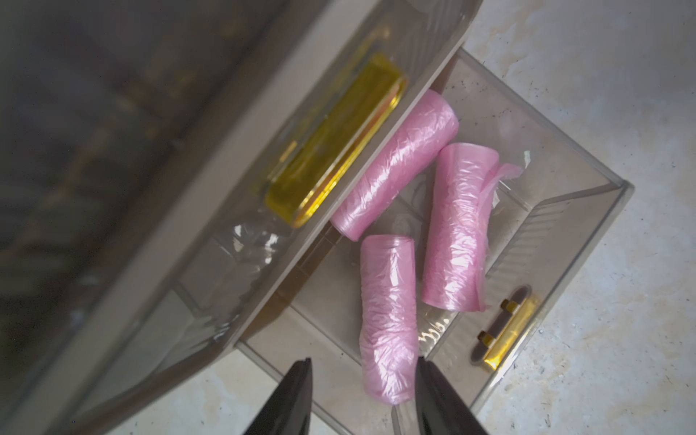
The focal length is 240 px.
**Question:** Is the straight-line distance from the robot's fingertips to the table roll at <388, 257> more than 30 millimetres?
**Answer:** Yes.

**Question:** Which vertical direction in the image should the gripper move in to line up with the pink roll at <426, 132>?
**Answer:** Up.

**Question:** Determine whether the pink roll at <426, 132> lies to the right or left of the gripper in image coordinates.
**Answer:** Right.

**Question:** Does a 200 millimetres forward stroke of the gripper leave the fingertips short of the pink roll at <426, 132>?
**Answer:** No.

